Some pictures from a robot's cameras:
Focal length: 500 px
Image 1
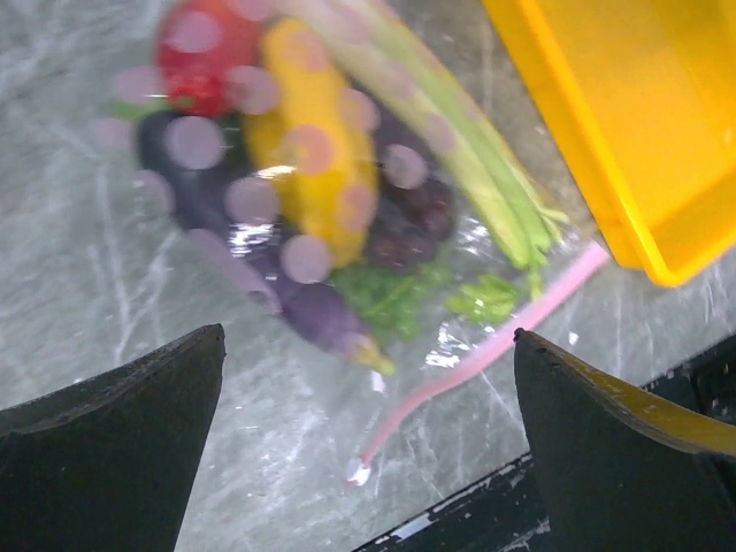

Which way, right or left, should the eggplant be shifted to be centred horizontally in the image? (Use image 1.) right
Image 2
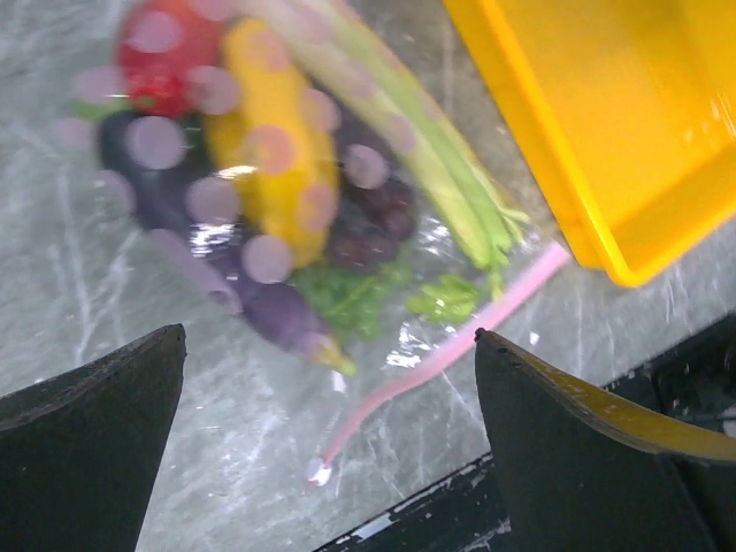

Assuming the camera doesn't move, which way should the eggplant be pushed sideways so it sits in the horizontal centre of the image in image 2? right
